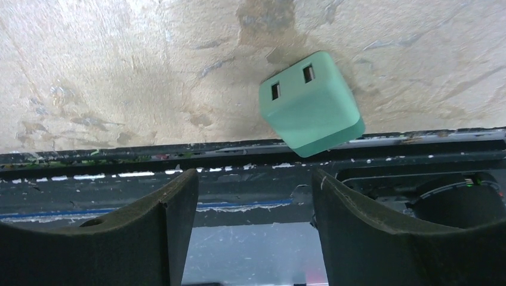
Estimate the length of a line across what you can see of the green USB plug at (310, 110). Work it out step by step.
Actual size ≈ 4.8 cm
Endpoints: (287, 69), (331, 147)
Size in the image = √((331 - 287)² + (147 - 69)²) = 90 px
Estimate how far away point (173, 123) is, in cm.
16.5
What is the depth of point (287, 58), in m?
0.13
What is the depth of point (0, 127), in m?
0.16
